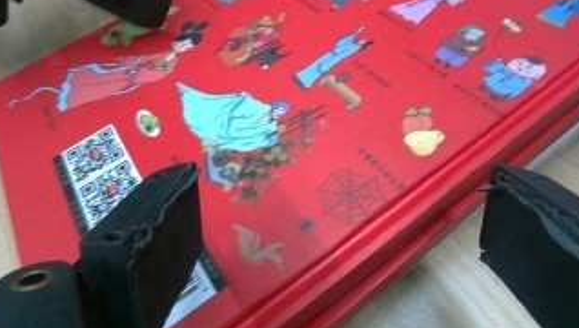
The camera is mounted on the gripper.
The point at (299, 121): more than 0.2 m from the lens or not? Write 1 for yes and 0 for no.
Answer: 0
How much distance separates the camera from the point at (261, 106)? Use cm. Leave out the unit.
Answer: 14.4
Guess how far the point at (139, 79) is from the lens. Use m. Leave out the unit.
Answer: 0.169
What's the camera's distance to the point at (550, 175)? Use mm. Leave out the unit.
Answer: 147
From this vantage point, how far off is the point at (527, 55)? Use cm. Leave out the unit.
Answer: 13.2
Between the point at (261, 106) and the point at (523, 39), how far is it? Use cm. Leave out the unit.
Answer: 9.7
